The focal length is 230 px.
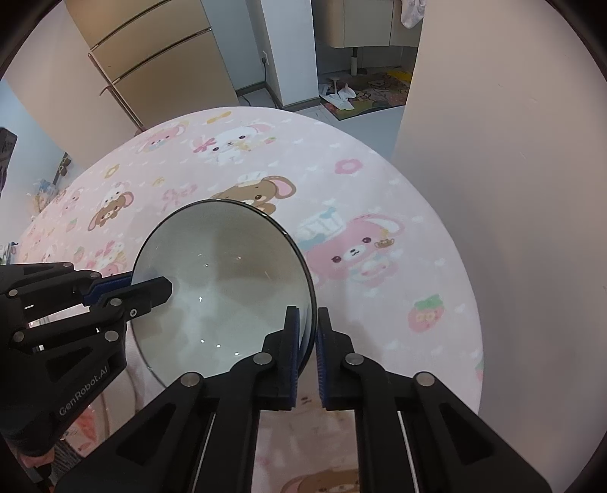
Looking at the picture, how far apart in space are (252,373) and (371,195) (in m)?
0.175

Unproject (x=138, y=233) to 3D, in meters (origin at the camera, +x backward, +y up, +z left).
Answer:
(-0.210, 0.022, 0.181)

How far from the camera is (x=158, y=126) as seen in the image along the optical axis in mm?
283

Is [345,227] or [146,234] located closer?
[345,227]

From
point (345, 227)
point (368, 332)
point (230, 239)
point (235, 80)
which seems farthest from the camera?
point (235, 80)

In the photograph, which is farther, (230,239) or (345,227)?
(345,227)

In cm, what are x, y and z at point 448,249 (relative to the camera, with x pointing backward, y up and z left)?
(-17.1, 0.3, -12.5)

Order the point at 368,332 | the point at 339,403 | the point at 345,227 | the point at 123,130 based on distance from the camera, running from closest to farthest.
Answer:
the point at 339,403 < the point at 368,332 < the point at 345,227 < the point at 123,130

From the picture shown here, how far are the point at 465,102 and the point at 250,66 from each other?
64.58 inches

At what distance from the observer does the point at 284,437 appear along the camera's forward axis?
0.439ft

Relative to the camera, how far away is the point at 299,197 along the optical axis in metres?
0.202

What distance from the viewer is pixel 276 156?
223mm

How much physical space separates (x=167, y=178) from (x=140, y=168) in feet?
0.236

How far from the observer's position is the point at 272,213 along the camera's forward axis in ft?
0.652

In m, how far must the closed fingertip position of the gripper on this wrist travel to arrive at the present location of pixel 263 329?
0.030

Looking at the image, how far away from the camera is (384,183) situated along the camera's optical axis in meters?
0.200

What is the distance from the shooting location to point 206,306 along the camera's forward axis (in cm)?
14.6

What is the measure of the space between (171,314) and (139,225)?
0.143 meters

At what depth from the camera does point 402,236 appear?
0.180m

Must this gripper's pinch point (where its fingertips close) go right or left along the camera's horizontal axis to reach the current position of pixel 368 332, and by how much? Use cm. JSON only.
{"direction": "right", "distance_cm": 4.7}

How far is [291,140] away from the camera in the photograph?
22.9 cm

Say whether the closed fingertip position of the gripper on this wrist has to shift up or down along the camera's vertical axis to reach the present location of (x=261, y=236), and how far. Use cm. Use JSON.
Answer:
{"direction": "up", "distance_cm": 4.6}

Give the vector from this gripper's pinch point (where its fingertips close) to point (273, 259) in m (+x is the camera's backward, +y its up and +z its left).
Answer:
(-0.003, 0.033, 0.018)

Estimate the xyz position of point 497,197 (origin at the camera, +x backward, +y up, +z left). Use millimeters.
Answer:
(-201, 67, -235)

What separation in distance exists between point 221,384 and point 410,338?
138 millimetres

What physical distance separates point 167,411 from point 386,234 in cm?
18.3
